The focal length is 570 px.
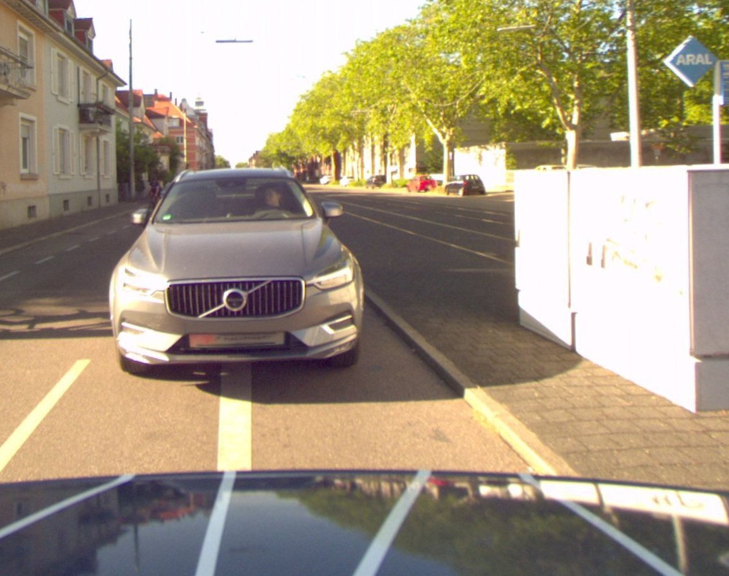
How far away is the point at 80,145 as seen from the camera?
23622 mm

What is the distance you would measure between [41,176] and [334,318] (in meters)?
19.2

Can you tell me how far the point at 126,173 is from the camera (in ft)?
117

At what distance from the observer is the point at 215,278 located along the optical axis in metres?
3.82

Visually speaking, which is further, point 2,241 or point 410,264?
point 2,241

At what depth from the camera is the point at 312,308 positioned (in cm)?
398

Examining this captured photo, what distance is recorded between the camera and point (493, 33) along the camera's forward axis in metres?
27.6

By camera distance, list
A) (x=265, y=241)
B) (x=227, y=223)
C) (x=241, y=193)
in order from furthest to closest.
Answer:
(x=227, y=223), (x=241, y=193), (x=265, y=241)

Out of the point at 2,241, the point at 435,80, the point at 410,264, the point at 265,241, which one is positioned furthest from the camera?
the point at 435,80

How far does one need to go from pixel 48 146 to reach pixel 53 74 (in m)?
2.92

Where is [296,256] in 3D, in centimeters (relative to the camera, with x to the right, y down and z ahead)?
(-54, -23, 435)

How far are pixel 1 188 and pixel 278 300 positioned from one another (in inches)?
623

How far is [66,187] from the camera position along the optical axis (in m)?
21.8

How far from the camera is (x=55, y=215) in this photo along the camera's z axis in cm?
2031

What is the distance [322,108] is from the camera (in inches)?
2889

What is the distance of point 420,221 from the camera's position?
1874 cm

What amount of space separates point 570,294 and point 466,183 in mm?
37706

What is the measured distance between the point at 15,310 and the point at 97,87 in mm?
23307

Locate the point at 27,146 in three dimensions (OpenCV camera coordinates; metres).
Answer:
(-11.94, -4.83, 17.87)

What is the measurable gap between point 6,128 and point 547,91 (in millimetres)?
26391

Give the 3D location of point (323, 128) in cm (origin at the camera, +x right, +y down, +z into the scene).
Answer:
(-544, -1990, 7087)

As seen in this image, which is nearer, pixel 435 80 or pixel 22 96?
pixel 22 96

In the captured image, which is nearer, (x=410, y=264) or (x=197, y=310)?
(x=197, y=310)
